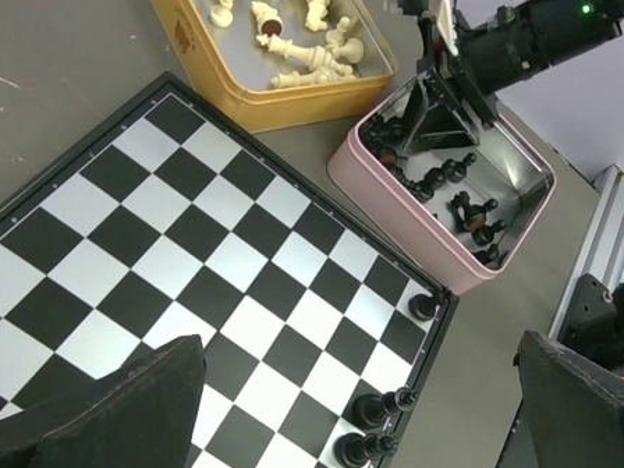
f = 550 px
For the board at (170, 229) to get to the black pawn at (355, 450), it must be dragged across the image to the right.
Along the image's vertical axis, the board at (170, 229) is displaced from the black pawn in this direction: up.
